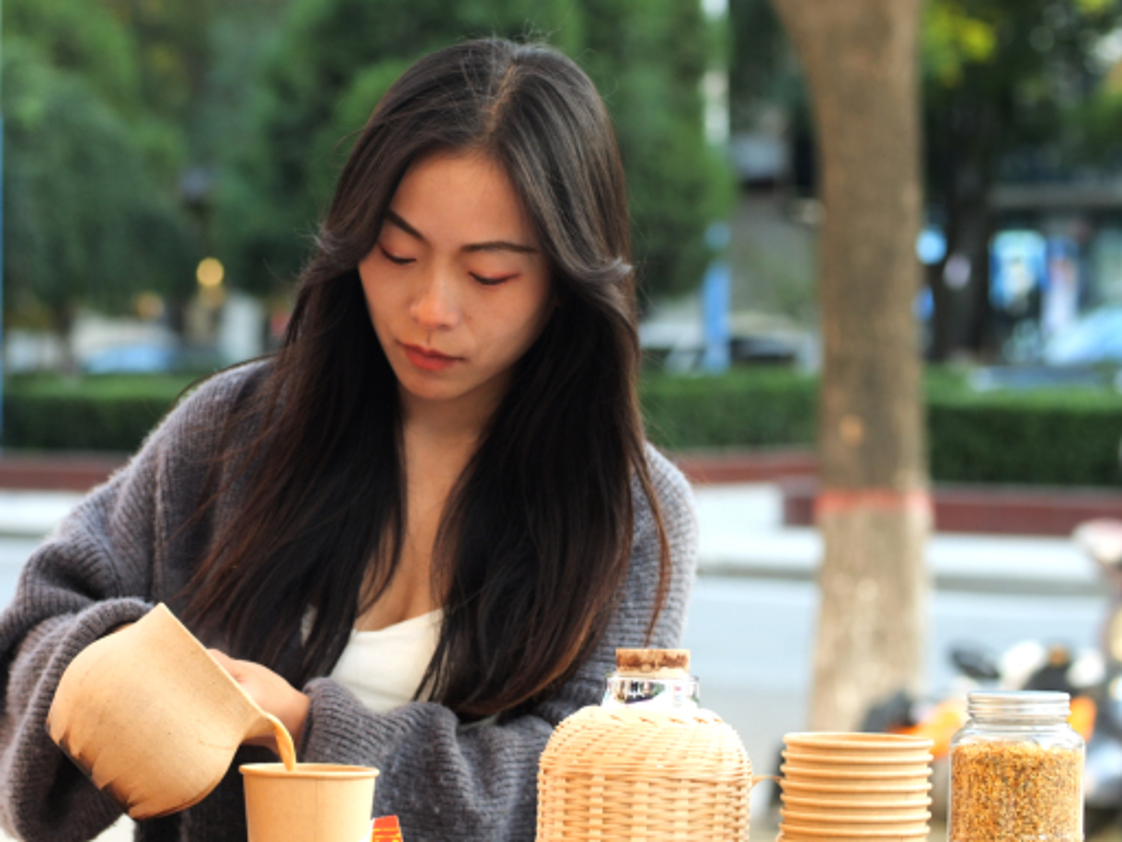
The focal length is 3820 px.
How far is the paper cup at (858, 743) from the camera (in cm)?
242.0
